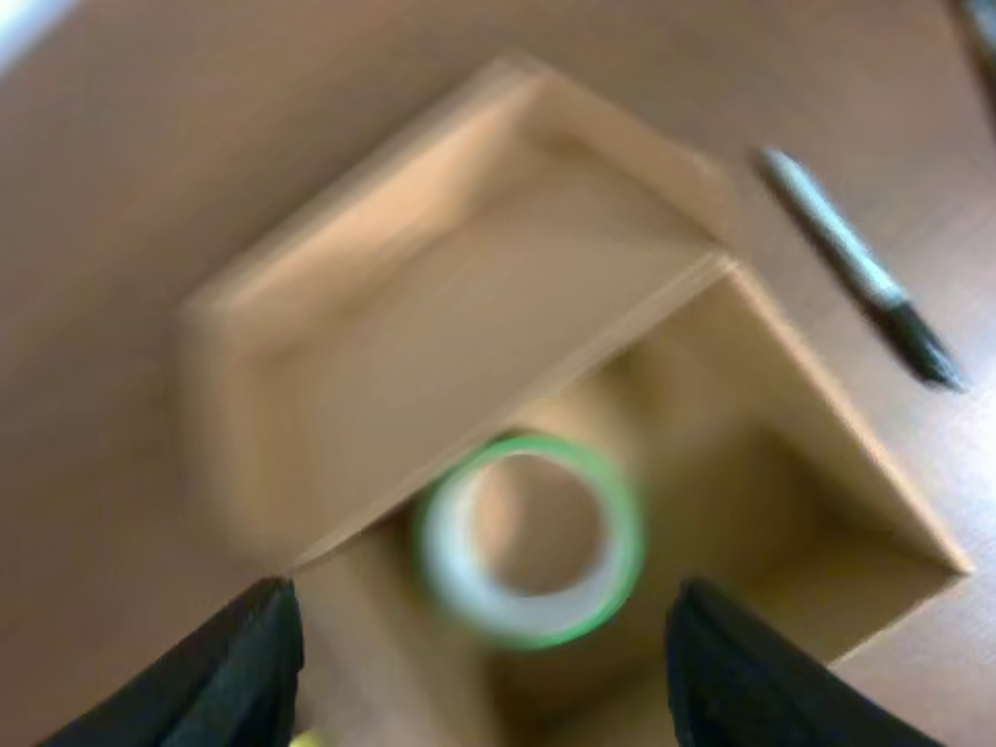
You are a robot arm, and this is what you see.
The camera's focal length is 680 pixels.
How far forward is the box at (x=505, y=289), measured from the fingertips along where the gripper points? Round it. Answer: 20 cm more.
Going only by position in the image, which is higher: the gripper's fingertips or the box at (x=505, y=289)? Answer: The box at (x=505, y=289) is higher in the image.
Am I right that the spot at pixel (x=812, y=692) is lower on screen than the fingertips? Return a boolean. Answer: True.
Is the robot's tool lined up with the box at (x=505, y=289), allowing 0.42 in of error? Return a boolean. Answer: False
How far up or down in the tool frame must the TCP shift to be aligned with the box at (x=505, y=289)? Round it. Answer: It's 2 cm down in the gripper's frame.
